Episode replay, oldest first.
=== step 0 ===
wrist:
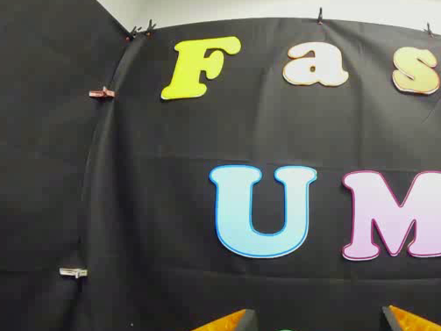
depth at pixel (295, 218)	83cm
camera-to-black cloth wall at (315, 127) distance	88cm
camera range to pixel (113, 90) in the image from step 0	112cm
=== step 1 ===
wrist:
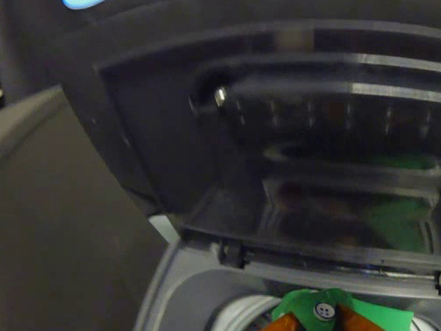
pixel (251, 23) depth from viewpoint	53cm
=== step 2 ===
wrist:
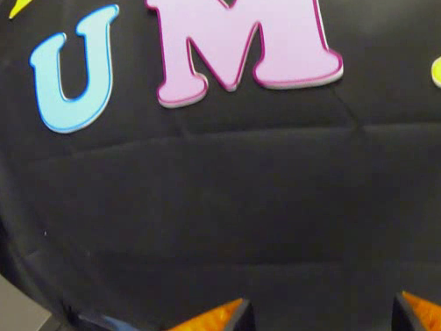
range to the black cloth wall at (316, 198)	53cm
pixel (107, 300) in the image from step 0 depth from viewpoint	89cm
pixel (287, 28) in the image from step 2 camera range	44cm
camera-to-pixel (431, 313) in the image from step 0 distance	62cm
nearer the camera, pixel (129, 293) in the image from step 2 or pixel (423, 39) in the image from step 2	Pixel (423, 39) in the image from step 2
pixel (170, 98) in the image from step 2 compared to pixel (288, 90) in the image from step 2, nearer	Pixel (288, 90) in the image from step 2
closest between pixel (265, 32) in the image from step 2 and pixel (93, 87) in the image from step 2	Pixel (265, 32) in the image from step 2
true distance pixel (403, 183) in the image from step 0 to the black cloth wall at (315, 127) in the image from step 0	35cm
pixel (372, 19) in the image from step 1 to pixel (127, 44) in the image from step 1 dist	56cm
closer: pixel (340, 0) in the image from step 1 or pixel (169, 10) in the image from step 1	Pixel (340, 0) in the image from step 1
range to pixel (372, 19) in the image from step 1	43cm
